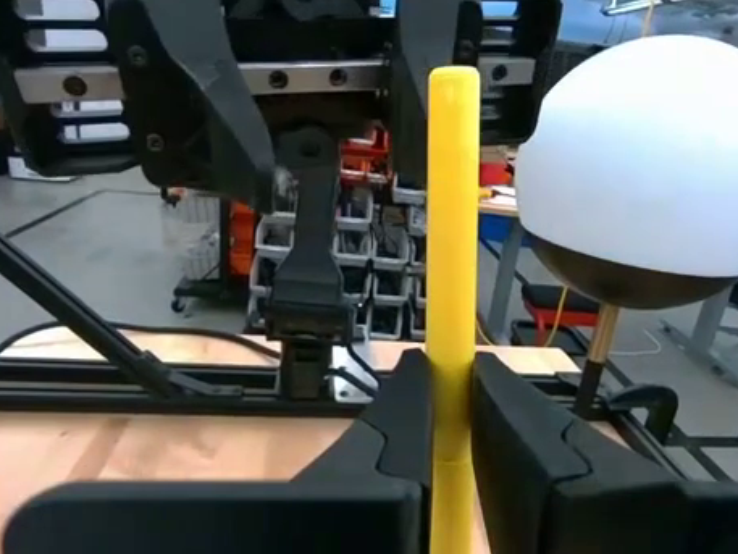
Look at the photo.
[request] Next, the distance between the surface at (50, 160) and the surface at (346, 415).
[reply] ~44.1 cm
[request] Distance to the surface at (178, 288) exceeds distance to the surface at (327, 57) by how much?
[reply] ~242.5 cm
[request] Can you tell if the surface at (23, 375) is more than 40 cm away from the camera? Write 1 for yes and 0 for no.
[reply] 1
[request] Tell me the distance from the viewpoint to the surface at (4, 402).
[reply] ~52.6 cm
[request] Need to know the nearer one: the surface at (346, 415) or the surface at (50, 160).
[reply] The surface at (50, 160)
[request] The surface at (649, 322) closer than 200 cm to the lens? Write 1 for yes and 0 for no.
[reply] 0
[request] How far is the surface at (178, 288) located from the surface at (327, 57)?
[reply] ~259.7 cm
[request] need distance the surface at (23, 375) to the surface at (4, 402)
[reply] ~3.9 cm
